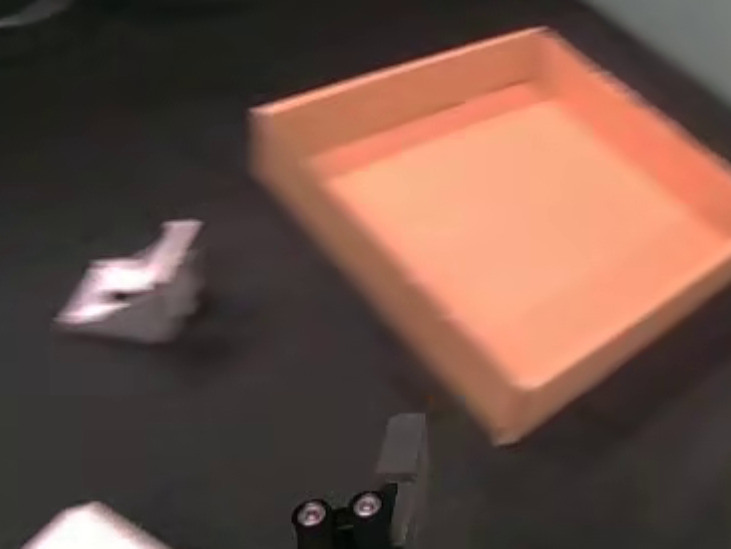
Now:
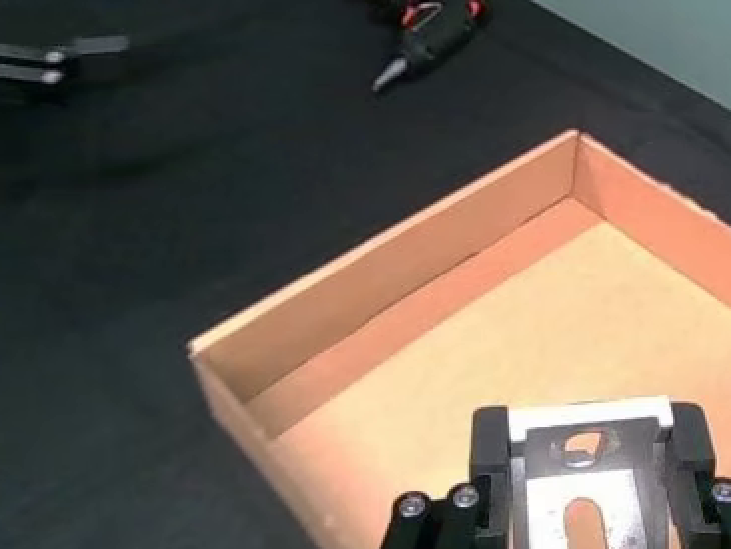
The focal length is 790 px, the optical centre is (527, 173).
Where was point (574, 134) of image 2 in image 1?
[542, 30]
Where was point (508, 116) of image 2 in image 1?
[485, 21]
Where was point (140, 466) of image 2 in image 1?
[213, 193]
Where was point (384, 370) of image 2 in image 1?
[386, 164]
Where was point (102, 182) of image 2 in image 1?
[169, 12]
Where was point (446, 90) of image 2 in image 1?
out of view
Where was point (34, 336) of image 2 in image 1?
[128, 104]
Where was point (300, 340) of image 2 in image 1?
[330, 131]
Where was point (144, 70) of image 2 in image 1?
out of view
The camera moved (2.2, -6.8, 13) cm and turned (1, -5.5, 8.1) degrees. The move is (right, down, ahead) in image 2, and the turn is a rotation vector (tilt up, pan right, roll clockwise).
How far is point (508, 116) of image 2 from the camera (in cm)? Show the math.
Same point in image 1: (485, 21)
Lens distortion: small
Corrected for the turn = (485, 21) rotated by (-1, 5.5, -8.1) degrees = (541, 38)
Disparity in y = 38 - 116 = -78 px
Pixels from centre = 38 - 173 = -135 px
Depth = (focal length · move down - pixels from centre · move ahead) / disparity = (790 · (-6.8) - (-135) · 13) / (-78) = (-5372 - (-1755)) / (-78) = -3617 / (-78) = 46.4 cm
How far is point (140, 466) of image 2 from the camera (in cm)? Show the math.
Same point in image 1: (213, 193)
Lens distortion: small
Corrected for the turn = (213, 193) rotated by (-1, 5.5, -8.1) degrees = (304, 243)
Disparity in y = 243 - 466 = -223 px
Pixels from centre = 243 - 173 = 70 px
Depth = (focal length · move down - pixels from centre · move ahead) / disparity = (790 · (-6.8) - 70 · 13) / (-223) = (-5372 - 910) / (-223) = -6282 / (-223) = 28.2 cm
